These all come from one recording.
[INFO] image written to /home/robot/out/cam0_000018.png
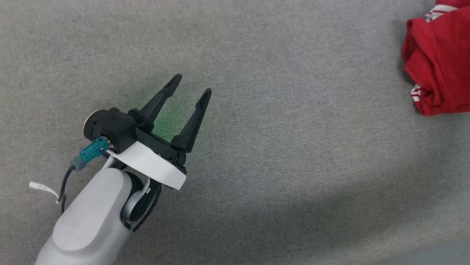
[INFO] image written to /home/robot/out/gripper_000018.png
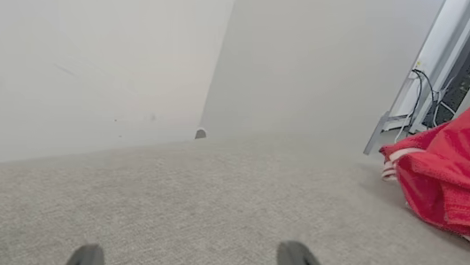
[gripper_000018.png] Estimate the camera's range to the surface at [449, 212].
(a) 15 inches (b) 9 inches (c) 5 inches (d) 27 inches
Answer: (a) 15 inches
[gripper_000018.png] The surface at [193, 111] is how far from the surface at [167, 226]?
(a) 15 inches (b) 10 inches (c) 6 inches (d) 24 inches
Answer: (a) 15 inches
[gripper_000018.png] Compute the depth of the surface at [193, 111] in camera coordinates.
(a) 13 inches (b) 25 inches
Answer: (b) 25 inches
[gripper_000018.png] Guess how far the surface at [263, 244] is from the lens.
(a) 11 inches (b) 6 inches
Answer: (a) 11 inches
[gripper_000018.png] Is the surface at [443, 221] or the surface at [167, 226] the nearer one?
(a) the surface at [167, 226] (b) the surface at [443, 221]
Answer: (a) the surface at [167, 226]
